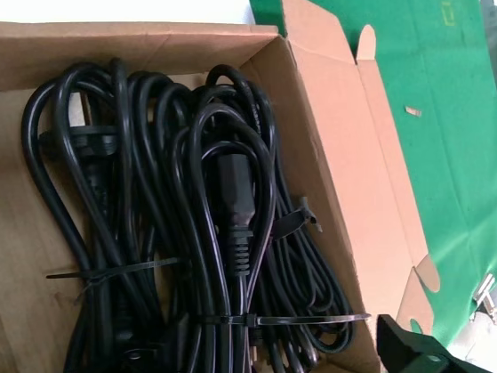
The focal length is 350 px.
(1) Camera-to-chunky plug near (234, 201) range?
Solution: Looks like 16.3 cm.
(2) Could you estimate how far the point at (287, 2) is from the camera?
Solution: About 23.9 cm.
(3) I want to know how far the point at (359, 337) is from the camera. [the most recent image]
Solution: About 23.9 cm from the camera.
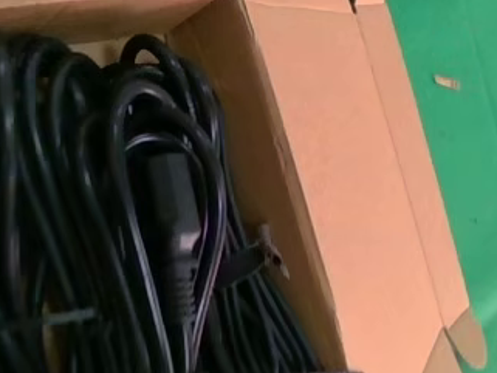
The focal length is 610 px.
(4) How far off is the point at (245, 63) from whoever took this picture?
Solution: I'd say 26.9 cm.
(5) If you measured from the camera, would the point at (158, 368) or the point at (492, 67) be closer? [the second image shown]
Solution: The point at (158, 368).
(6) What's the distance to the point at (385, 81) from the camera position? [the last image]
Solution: Roughly 43.2 cm.
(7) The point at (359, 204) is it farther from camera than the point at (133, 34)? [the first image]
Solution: yes
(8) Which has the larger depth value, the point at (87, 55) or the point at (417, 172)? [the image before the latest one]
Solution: The point at (417, 172) is further.
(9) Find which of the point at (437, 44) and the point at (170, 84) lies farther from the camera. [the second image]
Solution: I'd go with the point at (437, 44).
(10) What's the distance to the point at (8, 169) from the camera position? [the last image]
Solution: 20.5 cm, roughly.
